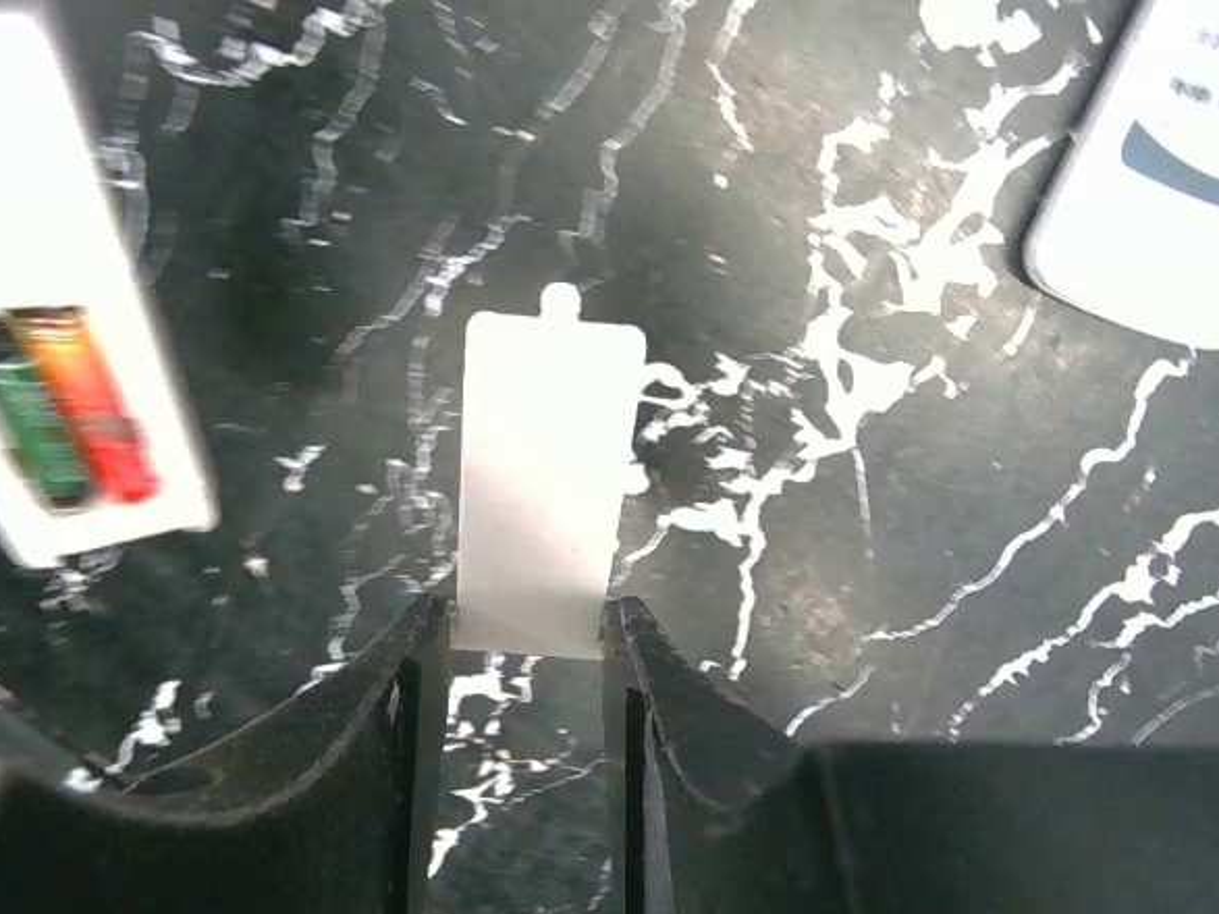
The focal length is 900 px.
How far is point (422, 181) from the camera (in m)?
0.222
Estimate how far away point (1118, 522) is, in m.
0.226
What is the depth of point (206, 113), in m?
0.224
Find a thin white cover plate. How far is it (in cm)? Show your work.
Pixel: (547, 476)
Edge pixels: (461, 466), (633, 475)
Size in the image = √((633 − 461)² + (475 − 466)²) = 172 px
Actual size ≈ 2.5 cm
Distance = focal length × actual size / size in the image = 900 × 2.5 / 172 = 13.1 cm
